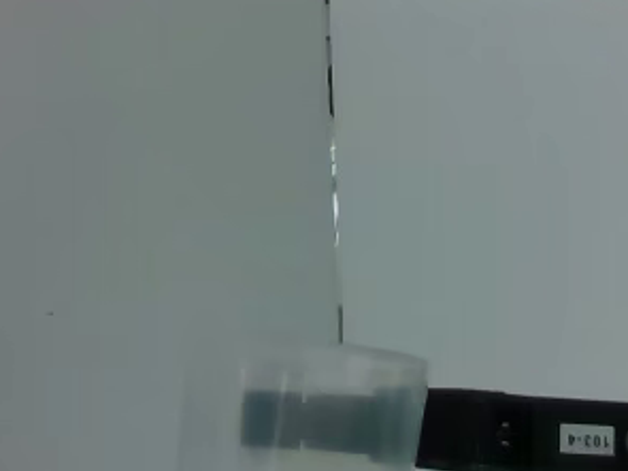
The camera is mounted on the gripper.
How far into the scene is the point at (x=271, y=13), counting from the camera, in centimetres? 95.6
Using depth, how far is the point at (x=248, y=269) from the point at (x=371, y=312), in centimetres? 12.9
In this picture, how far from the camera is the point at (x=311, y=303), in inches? 38.3
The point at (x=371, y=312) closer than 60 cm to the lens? no
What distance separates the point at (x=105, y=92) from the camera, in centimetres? 79.2
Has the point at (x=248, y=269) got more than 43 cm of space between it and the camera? yes
